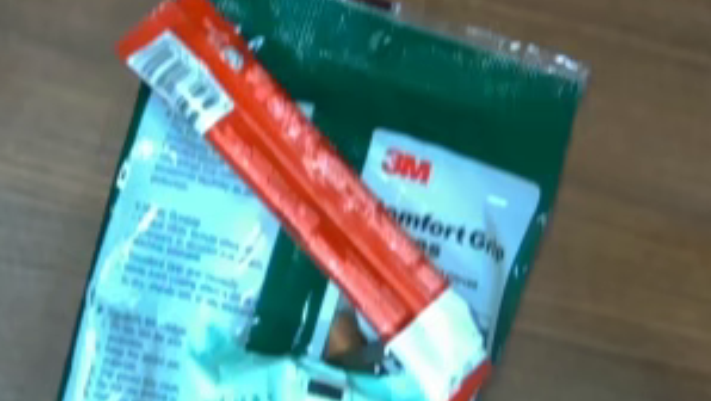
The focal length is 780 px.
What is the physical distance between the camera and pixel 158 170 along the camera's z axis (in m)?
0.24

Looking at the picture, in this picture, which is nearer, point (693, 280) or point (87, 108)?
point (87, 108)

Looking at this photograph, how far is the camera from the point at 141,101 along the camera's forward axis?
0.809ft

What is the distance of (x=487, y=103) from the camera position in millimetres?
266

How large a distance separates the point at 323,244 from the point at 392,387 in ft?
0.16

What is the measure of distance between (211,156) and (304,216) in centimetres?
3.6

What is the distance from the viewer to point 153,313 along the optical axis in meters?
0.23

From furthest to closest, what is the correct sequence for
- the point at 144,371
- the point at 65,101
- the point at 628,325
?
1. the point at 628,325
2. the point at 65,101
3. the point at 144,371

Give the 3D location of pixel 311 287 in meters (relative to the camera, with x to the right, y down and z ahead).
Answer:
(-0.014, 0.028, 0.243)

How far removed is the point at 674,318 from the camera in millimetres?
275

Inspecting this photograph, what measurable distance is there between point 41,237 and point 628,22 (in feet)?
0.70

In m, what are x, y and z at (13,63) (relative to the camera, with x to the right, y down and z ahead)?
(-0.110, -0.044, 0.249)

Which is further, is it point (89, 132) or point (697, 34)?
point (697, 34)

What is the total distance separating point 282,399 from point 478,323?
0.07 meters

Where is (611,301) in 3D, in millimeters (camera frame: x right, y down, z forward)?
(90, 36, 272)

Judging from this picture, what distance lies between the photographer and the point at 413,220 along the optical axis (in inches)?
9.76

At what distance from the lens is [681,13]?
0.941 feet

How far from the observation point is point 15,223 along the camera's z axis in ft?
0.80

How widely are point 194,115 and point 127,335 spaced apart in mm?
69

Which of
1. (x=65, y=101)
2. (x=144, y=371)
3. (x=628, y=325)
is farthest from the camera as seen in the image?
(x=628, y=325)

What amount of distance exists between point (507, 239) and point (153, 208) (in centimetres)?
11.4

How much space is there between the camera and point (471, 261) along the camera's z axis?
9.88 inches

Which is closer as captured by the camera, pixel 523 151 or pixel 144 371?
pixel 144 371
